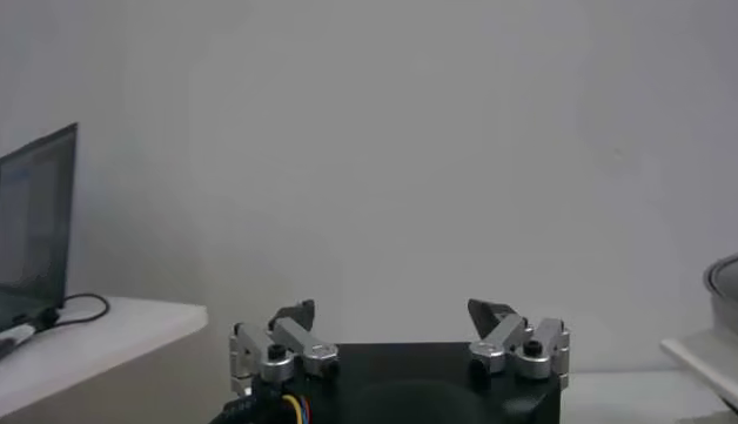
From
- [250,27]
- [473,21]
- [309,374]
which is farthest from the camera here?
[250,27]

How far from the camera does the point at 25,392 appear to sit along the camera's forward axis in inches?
12.01

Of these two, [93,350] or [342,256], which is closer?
[93,350]

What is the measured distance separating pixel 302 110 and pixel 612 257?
0.522 metres

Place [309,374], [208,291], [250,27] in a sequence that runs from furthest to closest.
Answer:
[208,291] > [250,27] > [309,374]

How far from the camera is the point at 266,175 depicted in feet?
2.127

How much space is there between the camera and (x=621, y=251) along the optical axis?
556 millimetres

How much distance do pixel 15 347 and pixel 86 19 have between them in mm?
572

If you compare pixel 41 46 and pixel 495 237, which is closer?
pixel 495 237

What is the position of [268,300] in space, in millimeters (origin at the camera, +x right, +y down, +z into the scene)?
(-177, 155, 680)

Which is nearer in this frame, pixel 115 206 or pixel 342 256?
pixel 342 256

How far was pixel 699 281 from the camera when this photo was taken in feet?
1.768

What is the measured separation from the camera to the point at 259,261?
67.3cm

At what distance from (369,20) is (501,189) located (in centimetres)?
32.4

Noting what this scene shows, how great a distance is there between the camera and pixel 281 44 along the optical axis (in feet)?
2.021

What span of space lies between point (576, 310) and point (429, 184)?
29.4 centimetres

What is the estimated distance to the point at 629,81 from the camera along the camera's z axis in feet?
1.726

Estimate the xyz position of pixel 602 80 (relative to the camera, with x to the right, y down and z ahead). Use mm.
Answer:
(325, -183, 533)

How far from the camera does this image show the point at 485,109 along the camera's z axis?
22.35 inches

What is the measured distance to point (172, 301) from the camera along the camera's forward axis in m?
0.720

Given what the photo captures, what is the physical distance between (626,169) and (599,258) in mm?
134

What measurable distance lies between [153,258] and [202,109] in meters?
0.292

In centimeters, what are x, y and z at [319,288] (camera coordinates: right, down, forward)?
(-8.5, 13.0, 65.7)
